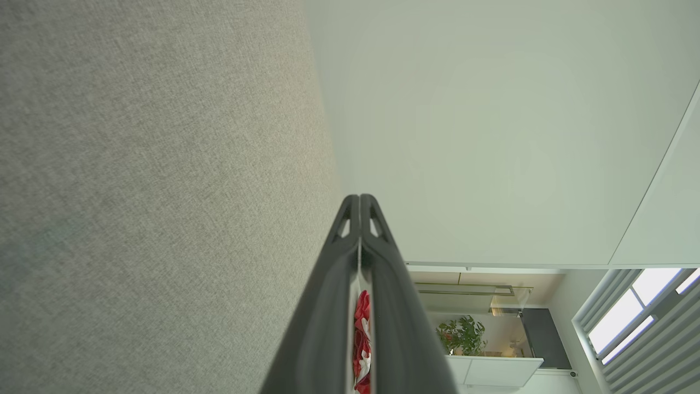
Of the spot at pixel 89,371 and the spot at pixel 240,345, the one in front from the camera's view is the spot at pixel 89,371.
The spot at pixel 297,194 has a depth from the camera of 28.3 centimeters.
When the spot at pixel 132,161 and the spot at pixel 58,32 are compared by distance to the camera, the closer is the spot at pixel 58,32.
